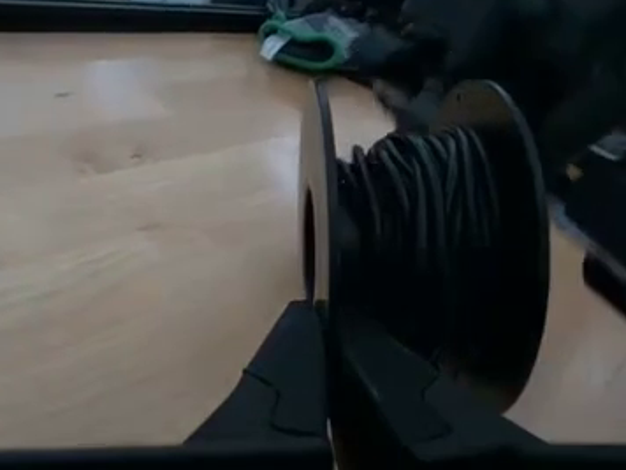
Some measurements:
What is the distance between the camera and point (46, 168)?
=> about 0.261 m
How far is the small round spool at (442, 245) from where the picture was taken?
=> about 0.118 m
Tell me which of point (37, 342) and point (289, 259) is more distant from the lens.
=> point (289, 259)
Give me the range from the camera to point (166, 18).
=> about 0.468 m
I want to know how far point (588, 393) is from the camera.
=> about 0.269 m
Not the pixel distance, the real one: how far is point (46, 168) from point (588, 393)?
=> about 0.273 m
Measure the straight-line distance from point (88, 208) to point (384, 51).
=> about 0.157 m
